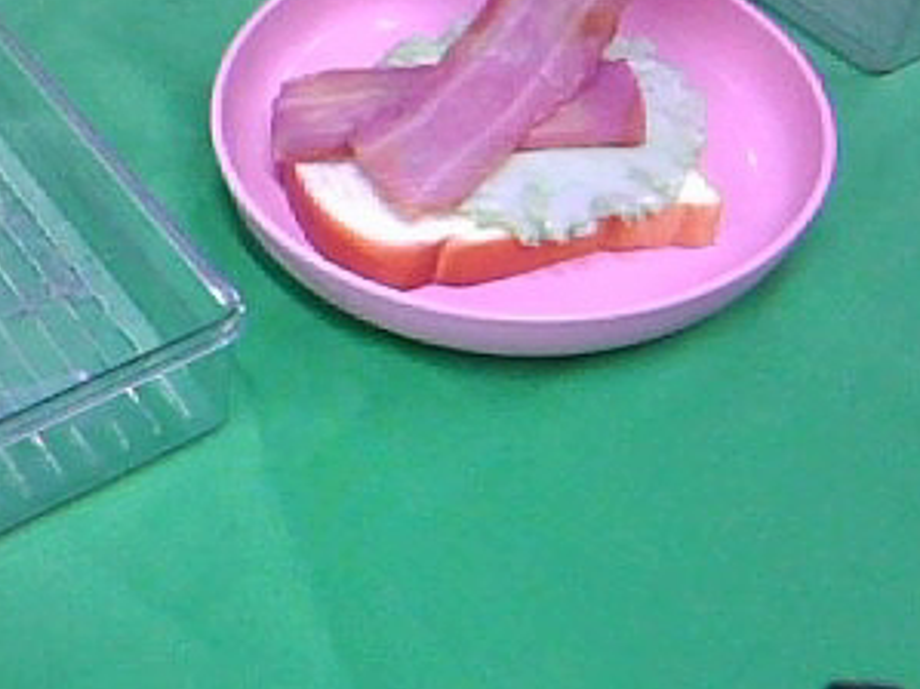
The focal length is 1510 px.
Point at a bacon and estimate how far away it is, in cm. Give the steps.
Pixel: (521, 59)
Endpoints: (471, 27), (561, 103)
Size in the image = √((561 − 471)² + (103 − 27)²) = 118 px
True size ≈ 4.0 cm
Depth = focal length × true size / size in the image = 1510 × 4.0 / 118 = 51.2 cm
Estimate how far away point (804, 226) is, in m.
0.480
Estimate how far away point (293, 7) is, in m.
0.562
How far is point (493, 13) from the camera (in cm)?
51.9
